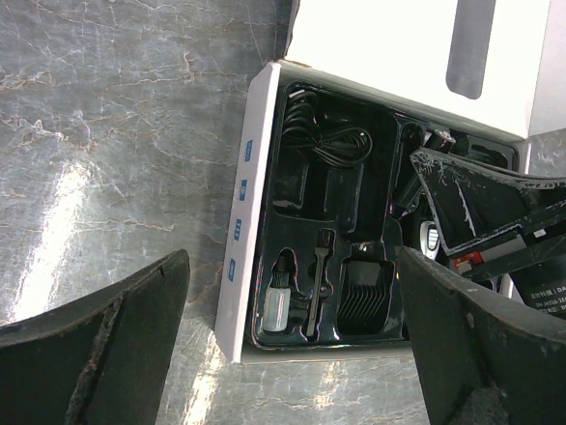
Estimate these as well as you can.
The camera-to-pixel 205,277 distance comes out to 305 mm.
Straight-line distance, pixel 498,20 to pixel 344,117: 171 mm.
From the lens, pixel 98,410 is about 83 mm away.
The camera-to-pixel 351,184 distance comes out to 332 mm.
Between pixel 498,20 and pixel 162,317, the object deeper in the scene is pixel 498,20.
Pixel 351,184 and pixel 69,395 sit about 284 mm from each other.
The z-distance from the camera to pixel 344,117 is 308 mm.
